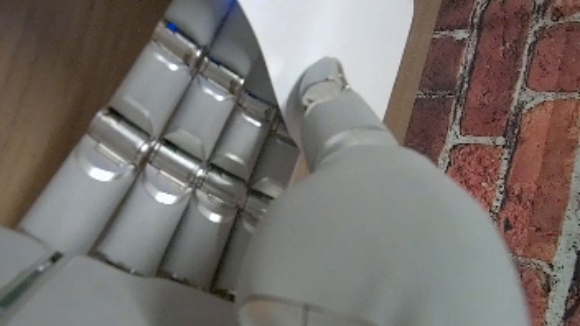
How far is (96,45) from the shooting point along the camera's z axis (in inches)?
6.96

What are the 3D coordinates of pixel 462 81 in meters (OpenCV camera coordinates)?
(0.231, -0.102, 0.568)

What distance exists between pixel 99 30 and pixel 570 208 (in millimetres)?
503

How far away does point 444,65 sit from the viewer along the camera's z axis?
1.923 feet

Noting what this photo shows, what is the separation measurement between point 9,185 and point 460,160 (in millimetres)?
517

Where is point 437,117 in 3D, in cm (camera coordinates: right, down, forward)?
(20.0, -5.6, 56.5)

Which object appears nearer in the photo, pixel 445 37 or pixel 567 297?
pixel 567 297

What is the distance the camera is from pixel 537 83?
51.9cm

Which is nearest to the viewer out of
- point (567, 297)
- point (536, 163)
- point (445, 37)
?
point (567, 297)

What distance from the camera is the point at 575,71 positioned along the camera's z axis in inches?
19.85

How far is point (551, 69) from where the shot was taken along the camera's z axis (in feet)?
1.698

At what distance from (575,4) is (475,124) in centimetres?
16.3

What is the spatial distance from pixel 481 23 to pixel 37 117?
586mm

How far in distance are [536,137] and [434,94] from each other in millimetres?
133

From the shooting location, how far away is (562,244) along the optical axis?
0.455 meters

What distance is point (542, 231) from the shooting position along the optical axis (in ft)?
1.533

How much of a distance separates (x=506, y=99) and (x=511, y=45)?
0.071 meters

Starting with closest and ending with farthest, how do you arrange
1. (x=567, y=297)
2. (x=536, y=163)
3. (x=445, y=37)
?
(x=567, y=297) < (x=536, y=163) < (x=445, y=37)

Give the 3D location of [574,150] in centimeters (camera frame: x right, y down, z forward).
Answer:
(31.3, -1.0, 47.9)

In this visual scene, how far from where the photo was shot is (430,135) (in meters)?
0.560

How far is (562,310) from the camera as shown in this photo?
436mm
